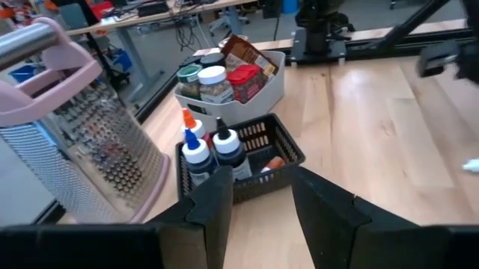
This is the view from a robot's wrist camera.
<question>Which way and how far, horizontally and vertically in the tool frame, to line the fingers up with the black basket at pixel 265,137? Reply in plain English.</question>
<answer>To line the gripper up with the black basket at pixel 265,137 in its own frame, it should move 0.026 metres to the right and 0.076 metres down.</answer>
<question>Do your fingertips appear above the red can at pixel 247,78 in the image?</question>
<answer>No.</answer>
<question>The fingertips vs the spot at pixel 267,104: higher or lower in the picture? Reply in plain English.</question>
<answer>The fingertips are lower in the picture.</answer>
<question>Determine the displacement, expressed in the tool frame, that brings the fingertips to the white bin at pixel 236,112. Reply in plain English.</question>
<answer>In the end effector's own frame, reaching the white bin at pixel 236,112 takes a move of 0.018 metres to the left, 0.040 metres down and 0.281 metres forward.</answer>
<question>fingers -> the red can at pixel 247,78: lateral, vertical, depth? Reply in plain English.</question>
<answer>In gripper coordinates, the offset from the fingertips to the red can at pixel 247,78 is 0.001 metres to the left, 0.007 metres up and 0.328 metres forward.</answer>
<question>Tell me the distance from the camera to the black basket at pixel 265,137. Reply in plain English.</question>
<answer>Relative to the camera, the black basket at pixel 265,137 sits at a depth of 0.380 metres.</answer>
